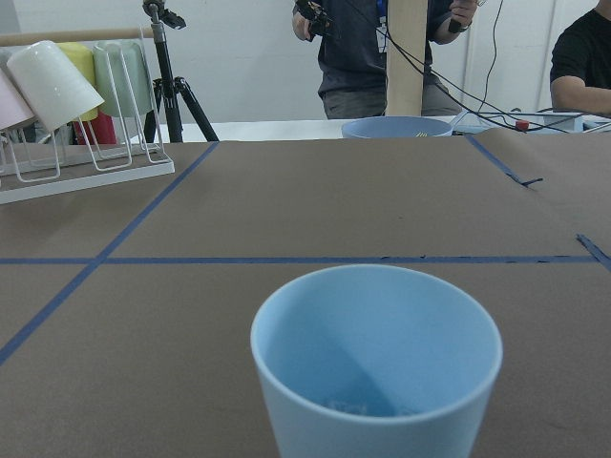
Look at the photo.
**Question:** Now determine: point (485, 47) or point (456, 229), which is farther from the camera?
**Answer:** point (485, 47)

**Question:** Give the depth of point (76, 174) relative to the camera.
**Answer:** 57.5 cm

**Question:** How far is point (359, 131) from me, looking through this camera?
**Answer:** 86.0 cm

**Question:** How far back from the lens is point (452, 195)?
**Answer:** 47.3 cm

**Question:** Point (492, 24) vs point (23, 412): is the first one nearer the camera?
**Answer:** nope

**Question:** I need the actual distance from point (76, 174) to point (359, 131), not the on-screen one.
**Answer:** 50.6 cm

